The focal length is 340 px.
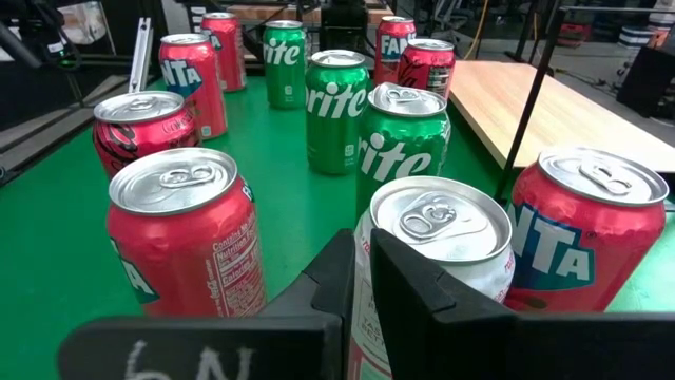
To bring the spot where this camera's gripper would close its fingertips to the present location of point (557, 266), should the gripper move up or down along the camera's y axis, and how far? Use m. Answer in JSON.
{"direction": "down", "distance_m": 0.022}

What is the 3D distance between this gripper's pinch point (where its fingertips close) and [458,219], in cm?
4.3

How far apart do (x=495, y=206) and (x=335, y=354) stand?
119mm

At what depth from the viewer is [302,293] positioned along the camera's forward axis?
65 millimetres

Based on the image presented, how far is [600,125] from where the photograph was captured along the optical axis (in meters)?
0.442

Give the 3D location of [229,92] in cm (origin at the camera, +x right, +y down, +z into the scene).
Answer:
(-19.8, -17.6, 63.3)

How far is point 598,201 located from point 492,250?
75mm

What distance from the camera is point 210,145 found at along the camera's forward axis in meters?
0.472

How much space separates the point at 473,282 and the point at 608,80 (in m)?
3.850

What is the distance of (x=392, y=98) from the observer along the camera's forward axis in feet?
0.814

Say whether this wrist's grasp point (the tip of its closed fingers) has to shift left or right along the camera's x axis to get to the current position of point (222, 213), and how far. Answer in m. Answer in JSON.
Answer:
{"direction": "left", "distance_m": 0.063}

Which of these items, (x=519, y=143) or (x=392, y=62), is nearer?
(x=519, y=143)

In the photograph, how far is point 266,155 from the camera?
452 mm

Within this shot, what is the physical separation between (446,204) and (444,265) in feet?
0.106

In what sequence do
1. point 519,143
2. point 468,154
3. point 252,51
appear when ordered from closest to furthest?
1. point 519,143
2. point 468,154
3. point 252,51

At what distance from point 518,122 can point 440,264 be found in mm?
389

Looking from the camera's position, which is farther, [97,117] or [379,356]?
[97,117]

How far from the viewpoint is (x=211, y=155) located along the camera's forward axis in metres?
0.180

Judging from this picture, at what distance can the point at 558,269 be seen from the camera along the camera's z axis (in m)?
0.175

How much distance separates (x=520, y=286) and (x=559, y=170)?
0.233 feet

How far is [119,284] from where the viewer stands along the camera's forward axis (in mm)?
271

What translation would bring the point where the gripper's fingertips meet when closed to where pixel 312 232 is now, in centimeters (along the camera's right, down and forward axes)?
(-3.3, 2.4, 21.9)

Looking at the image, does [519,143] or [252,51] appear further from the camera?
[252,51]

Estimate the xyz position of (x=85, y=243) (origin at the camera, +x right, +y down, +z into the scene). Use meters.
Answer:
(-0.227, 0.051, 0.308)

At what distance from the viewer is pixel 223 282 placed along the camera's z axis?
170mm

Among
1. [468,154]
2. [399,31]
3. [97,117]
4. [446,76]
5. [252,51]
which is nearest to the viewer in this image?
[97,117]

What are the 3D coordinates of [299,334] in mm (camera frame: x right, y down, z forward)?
(-4, 15, 34)
